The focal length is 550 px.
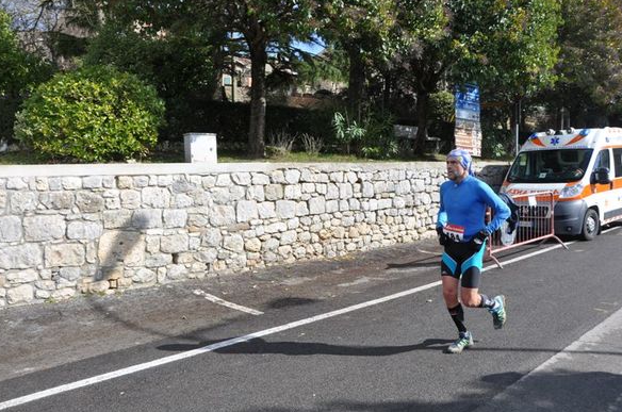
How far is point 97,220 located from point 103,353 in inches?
103

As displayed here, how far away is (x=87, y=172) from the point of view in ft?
24.0

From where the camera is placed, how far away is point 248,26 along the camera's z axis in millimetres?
10900

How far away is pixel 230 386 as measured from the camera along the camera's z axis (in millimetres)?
4388

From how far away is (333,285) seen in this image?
8.23m

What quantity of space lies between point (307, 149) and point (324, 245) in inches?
131

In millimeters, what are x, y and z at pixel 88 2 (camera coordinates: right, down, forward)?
(-6228, -5706, 15465)

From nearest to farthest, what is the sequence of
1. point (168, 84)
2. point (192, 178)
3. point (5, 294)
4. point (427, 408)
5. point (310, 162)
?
1. point (427, 408)
2. point (5, 294)
3. point (192, 178)
4. point (310, 162)
5. point (168, 84)

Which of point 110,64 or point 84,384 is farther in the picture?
point 110,64

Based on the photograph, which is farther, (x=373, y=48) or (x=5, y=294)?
(x=373, y=48)

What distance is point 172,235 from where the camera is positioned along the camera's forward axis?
8.12 metres

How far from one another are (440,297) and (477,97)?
27.7 ft

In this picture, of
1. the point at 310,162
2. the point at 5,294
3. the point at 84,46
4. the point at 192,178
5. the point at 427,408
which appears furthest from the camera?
the point at 84,46

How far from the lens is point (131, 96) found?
29.4 ft

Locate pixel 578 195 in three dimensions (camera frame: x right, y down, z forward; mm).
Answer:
(5639, -225, 11587)

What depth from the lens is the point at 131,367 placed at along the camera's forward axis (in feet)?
15.9

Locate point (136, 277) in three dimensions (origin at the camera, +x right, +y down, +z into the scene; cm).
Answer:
(-246, 101, 778)

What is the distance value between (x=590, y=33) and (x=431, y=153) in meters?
6.77

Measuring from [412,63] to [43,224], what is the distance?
10.7 m

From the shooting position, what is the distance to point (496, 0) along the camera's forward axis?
41.9 ft

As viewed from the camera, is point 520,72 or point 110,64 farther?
point 520,72

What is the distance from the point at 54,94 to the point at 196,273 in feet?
11.1

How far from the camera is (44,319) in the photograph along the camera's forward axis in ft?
21.1
